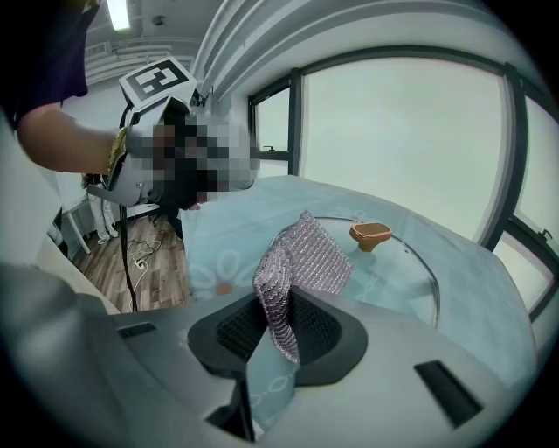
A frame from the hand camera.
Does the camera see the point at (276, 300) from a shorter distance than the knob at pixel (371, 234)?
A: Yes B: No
A
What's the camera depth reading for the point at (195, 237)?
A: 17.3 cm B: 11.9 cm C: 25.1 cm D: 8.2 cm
C
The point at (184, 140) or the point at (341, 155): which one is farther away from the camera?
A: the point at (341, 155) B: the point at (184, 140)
A
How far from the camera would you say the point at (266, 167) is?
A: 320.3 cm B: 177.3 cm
B
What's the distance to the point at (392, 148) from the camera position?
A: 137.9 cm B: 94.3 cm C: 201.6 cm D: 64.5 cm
D
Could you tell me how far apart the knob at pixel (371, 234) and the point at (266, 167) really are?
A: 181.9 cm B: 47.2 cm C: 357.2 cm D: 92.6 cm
A
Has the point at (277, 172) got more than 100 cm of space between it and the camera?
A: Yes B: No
A
